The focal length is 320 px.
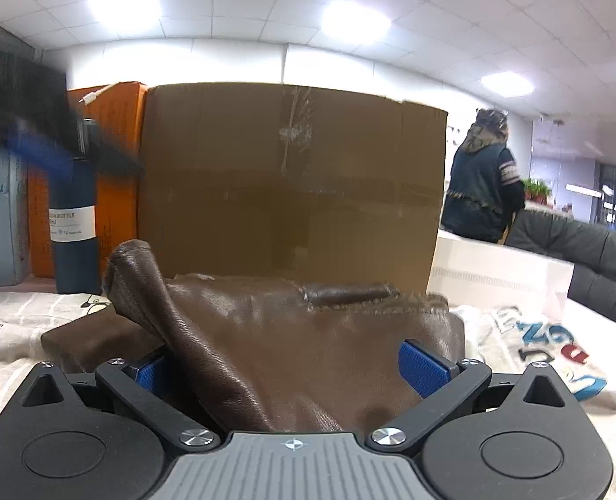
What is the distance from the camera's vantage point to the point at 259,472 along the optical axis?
0.150 ft

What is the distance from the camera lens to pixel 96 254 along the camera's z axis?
339 mm

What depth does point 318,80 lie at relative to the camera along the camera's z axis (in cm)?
360.0

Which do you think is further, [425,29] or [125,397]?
[425,29]

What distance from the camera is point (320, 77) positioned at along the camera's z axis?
359.8 centimetres

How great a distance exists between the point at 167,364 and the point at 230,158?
331 mm

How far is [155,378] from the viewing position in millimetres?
95

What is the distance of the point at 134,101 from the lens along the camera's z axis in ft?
1.155

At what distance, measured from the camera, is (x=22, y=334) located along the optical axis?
0.198m

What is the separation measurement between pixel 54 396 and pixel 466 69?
4.519 m

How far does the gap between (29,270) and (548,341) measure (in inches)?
26.77

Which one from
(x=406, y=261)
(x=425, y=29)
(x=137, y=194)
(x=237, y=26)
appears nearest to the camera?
(x=137, y=194)

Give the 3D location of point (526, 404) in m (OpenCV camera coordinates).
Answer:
(0.052, 0.036, 0.058)

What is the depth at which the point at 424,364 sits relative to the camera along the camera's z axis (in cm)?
10.7

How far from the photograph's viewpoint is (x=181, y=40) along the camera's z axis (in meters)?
3.110

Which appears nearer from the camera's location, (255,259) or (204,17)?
(255,259)

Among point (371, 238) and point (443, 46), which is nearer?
point (371, 238)

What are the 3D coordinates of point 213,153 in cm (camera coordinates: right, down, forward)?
(-11.7, -12.2, 39.0)

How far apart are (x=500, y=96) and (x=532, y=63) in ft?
4.708

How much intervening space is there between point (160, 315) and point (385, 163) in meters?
0.365

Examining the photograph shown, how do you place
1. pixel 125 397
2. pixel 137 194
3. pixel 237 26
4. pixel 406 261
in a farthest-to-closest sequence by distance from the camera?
pixel 237 26, pixel 406 261, pixel 137 194, pixel 125 397

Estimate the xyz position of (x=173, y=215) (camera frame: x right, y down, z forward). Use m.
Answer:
(-0.174, -0.047, 0.401)

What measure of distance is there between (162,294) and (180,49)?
411.6cm
